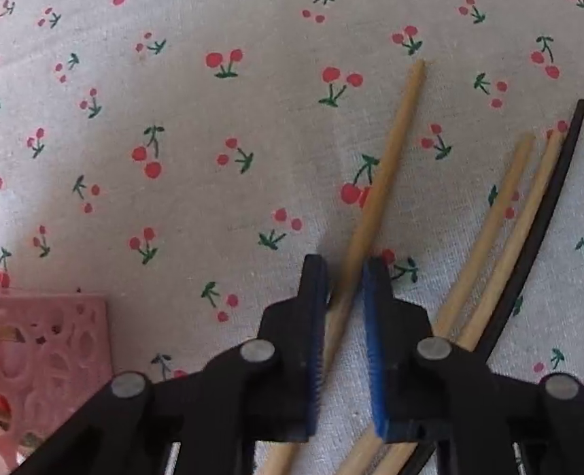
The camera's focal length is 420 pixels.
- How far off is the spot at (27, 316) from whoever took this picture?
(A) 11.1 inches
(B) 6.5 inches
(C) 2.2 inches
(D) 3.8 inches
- (D) 3.8 inches
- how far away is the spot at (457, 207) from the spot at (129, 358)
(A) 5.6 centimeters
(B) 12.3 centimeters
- (B) 12.3 centimeters
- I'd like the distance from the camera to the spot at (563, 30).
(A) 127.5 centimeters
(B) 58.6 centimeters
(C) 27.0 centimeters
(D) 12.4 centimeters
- (D) 12.4 centimeters
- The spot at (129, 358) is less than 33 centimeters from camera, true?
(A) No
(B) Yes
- (B) Yes
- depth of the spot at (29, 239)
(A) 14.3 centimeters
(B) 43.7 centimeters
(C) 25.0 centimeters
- (A) 14.3 centimeters
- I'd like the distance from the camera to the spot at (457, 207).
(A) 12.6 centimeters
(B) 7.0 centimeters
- (A) 12.6 centimeters
